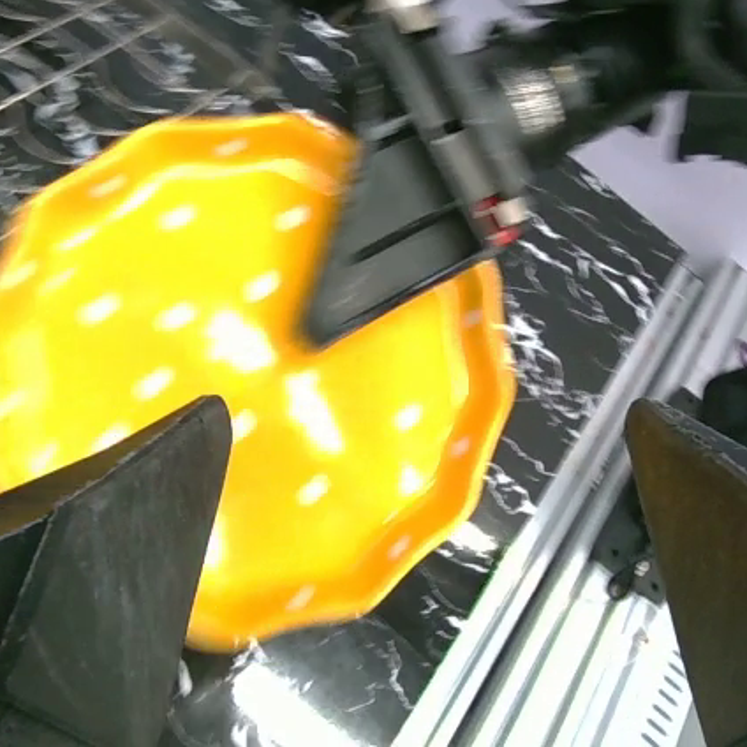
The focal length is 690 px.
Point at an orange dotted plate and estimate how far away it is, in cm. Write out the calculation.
Pixel: (148, 281)
Edges: (15, 219), (460, 520)
Span in the image = sqrt((460 - 15)^2 + (520 - 219)^2) = 537 px
True span ≈ 19.4 cm
Distance from the camera = focal length * true span / span in the image = 690 * 19.4 / 537 = 24.9 cm
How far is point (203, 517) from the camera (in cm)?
13.2
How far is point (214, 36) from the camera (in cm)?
65.1
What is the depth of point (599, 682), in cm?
48.5
